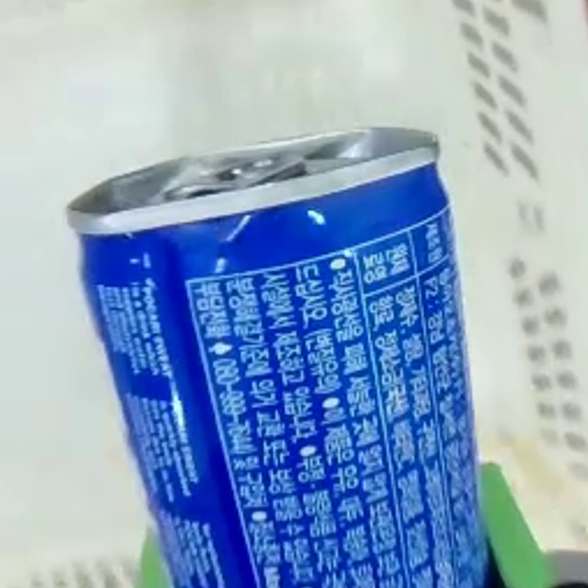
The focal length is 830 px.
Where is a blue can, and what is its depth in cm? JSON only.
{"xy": [272, 285], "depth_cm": 9.6}
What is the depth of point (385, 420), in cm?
10.2
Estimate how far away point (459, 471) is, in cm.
11.1
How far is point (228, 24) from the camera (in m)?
0.352
